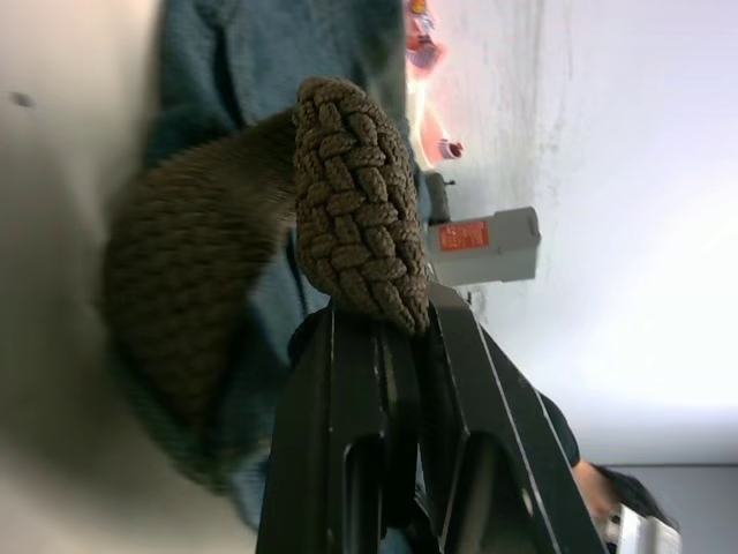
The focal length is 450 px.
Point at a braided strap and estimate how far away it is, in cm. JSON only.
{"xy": [360, 237], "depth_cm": 7.0}
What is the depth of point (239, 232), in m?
0.10
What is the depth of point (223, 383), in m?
0.09
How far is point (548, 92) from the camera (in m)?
0.69
